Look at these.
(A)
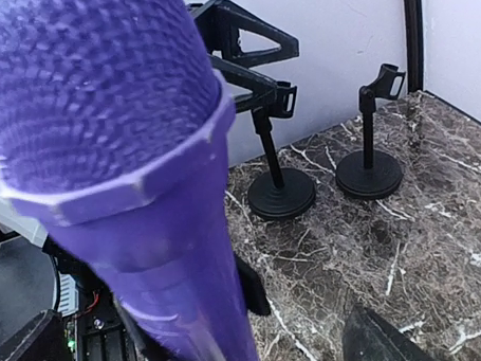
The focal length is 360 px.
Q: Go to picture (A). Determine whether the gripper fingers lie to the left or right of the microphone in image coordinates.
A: Right.
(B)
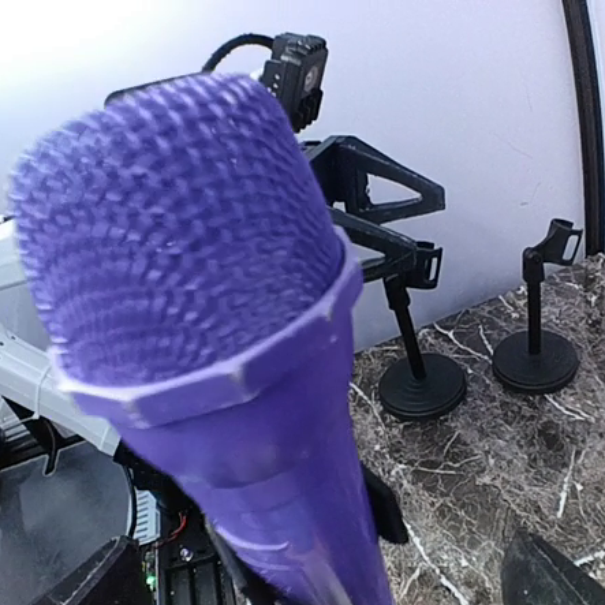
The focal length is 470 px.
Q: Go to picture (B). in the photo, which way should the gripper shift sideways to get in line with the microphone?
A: Left.
